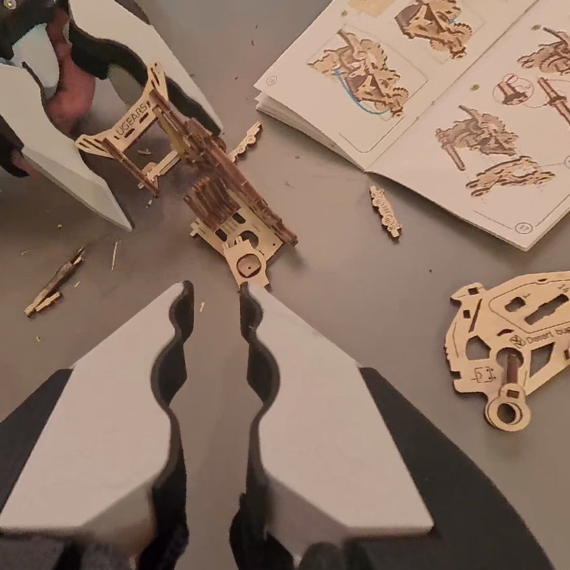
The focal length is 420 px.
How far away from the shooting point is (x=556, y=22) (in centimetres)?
25.5

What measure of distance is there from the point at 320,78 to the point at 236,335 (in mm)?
153

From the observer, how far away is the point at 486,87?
246 millimetres

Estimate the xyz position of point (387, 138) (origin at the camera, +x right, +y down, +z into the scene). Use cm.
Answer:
(5.1, -7.7, 24.9)

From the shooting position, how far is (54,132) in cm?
20.6

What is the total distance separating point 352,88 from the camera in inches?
10.02

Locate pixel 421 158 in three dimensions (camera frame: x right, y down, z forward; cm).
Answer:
(6.5, -6.1, 23.5)

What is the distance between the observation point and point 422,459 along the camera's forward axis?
7.6 cm

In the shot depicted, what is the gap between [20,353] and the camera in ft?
0.779

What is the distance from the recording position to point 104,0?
8.92 inches

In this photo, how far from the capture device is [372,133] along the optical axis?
0.249m

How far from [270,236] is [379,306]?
0.223 feet

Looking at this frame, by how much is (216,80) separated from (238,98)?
2.6 centimetres

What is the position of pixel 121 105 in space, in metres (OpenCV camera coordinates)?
(-0.124, -0.131, 0.313)

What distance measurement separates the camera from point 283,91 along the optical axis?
0.260 meters
